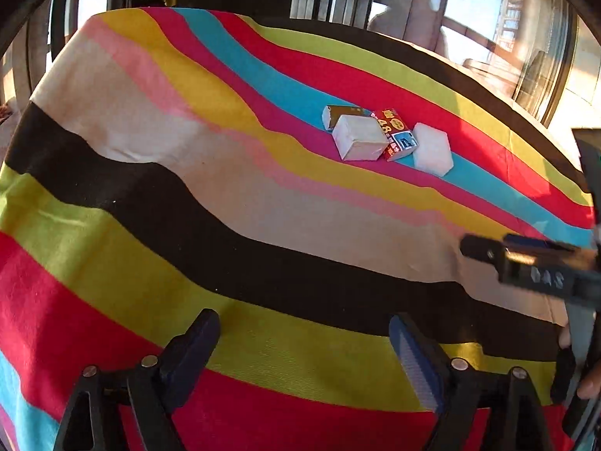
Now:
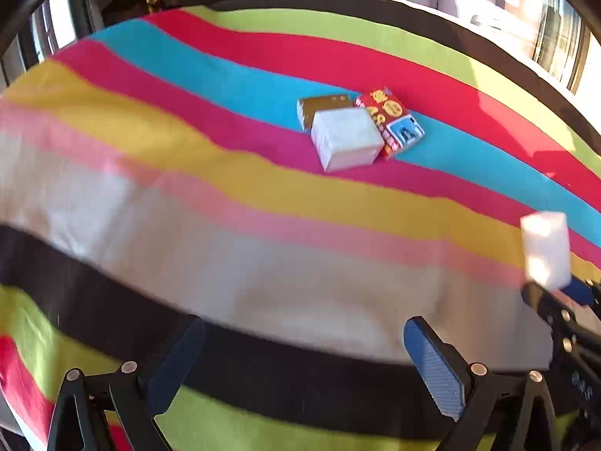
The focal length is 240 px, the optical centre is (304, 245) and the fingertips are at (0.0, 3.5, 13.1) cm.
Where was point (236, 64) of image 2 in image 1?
[276, 70]
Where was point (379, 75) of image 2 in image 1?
[385, 99]
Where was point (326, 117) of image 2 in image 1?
[348, 118]
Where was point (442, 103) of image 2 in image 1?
[432, 125]
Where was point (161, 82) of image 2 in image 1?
[222, 64]
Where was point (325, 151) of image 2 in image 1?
[346, 142]
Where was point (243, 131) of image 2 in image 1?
[281, 120]
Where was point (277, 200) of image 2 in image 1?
[308, 170]
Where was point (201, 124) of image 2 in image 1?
[251, 105]
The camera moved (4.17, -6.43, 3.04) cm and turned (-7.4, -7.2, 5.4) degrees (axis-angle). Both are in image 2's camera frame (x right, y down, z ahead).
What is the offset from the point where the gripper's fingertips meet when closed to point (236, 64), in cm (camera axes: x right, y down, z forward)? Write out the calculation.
In image 1: (276, 70)
Lens distortion: too large to triangulate
Estimated depth ≈ 18.8 cm
Right of the camera ≈ -7.0 cm
Down from the camera ≈ -18.7 cm
Offset = (right, down, depth) - fingertips = (-7.0, -18.7, 18.8) - (0.0, 3.5, 13.1) = (-7.0, -22.2, 5.7) cm
Would the fingertips close on that exact spot? no
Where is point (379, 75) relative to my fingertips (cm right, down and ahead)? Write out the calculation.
In image 1: (385, 99)
Lens distortion: too large to triangulate
Estimated depth ≈ 19.7 cm
Right of the camera ≈ 7.9 cm
Down from the camera ≈ -17.9 cm
Offset = (right, down, depth) - fingertips = (7.9, -17.9, 19.7) - (0.0, 3.5, 13.1) = (7.9, -21.4, 6.6) cm
Would the fingertips close on that exact spot? no
